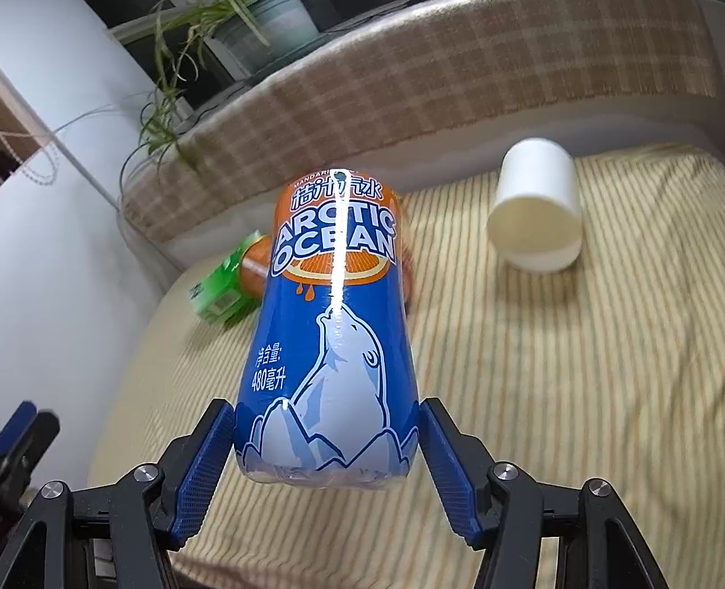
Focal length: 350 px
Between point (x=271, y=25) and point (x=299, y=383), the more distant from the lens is point (x=271, y=25).
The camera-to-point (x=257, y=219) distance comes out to 0.504 metres.
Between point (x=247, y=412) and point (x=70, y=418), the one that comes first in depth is point (x=247, y=412).
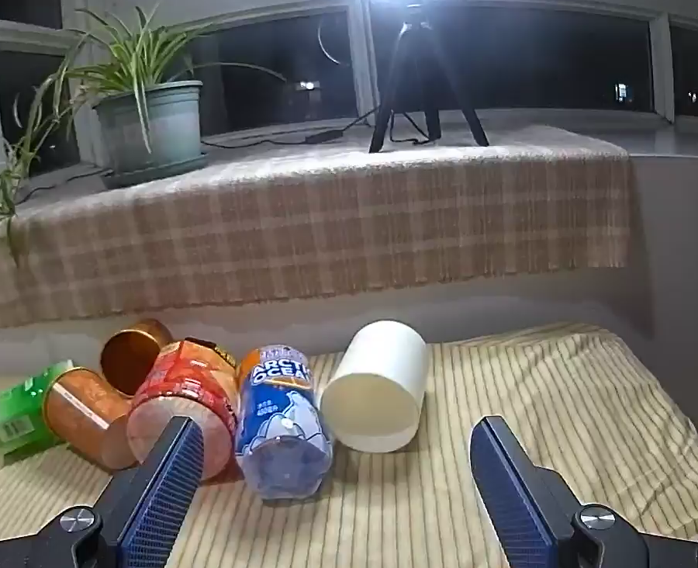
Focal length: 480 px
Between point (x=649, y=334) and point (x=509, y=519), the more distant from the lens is point (x=649, y=334).
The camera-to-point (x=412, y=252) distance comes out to 0.469 metres.
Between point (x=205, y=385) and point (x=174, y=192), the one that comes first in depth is point (x=205, y=385).
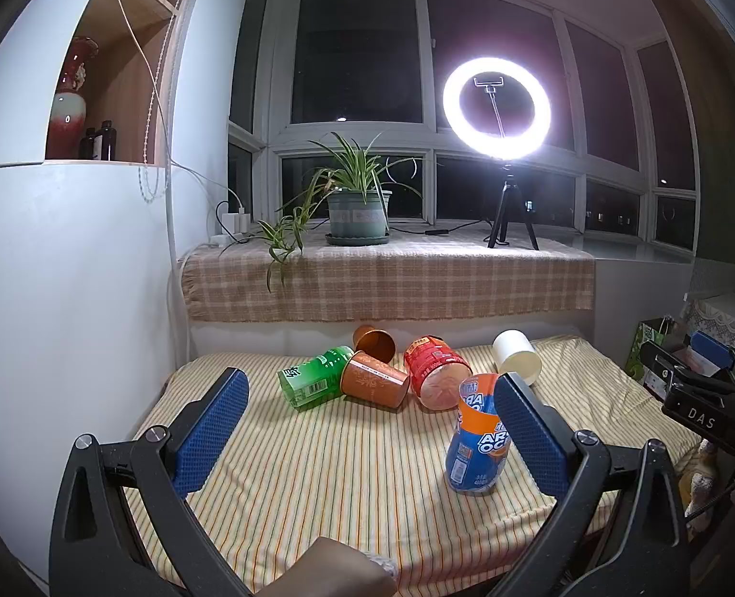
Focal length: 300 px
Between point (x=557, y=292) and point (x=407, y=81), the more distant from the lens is point (x=407, y=81).
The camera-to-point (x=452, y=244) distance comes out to 0.611 metres.
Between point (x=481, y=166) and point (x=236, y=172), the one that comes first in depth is point (x=236, y=172).
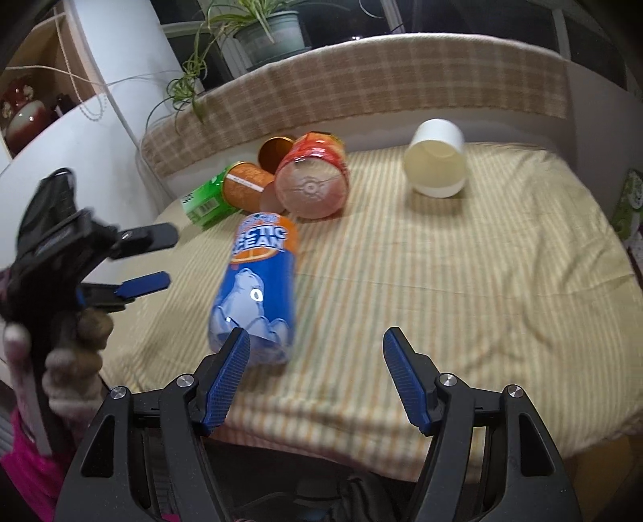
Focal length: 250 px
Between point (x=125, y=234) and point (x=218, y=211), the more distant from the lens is point (x=218, y=211).
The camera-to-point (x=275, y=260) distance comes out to 0.187 metres.
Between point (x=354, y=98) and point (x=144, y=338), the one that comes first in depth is point (x=144, y=338).
